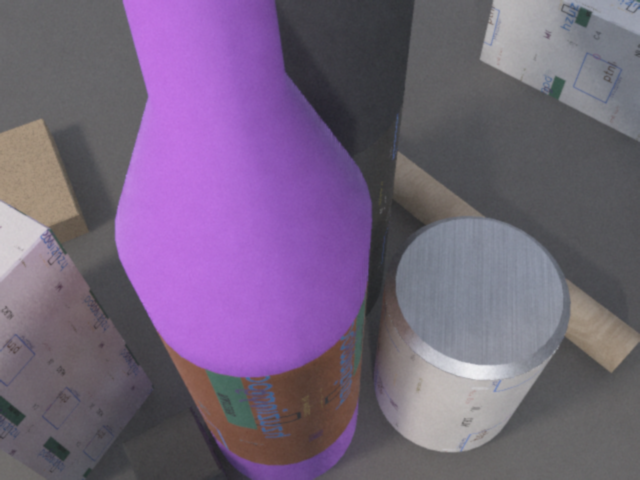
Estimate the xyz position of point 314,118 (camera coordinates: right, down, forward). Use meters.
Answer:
(-0.001, -0.031, 0.176)

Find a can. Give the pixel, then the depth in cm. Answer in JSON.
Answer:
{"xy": [465, 330], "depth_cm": 26.6}

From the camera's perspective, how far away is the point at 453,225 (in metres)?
0.291

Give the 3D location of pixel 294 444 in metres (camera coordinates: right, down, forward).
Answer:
(-0.010, 0.084, 0.284)

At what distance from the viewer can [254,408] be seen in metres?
0.242

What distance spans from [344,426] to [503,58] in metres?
0.293

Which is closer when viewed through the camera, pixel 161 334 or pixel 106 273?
pixel 161 334

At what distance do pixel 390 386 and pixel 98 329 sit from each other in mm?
132

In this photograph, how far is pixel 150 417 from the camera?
14.30 inches

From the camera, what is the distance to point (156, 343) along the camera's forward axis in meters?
0.385

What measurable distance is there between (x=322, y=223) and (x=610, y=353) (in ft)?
0.781

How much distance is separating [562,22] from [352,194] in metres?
0.301

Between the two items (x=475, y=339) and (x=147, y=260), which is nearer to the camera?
(x=147, y=260)

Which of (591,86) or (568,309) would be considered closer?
(568,309)

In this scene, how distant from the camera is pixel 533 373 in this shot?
0.269 meters

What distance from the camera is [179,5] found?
0.124 m

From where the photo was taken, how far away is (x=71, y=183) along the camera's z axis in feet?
1.461

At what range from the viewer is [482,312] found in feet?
0.885
